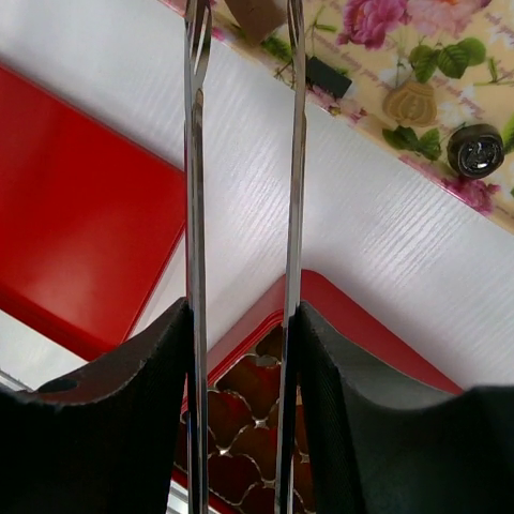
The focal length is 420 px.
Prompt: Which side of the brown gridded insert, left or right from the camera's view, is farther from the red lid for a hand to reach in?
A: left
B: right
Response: B

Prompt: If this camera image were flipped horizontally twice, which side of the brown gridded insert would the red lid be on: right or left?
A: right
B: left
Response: B

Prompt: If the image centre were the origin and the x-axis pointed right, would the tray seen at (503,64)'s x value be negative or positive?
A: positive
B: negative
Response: A

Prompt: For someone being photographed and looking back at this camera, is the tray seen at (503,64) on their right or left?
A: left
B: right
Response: A

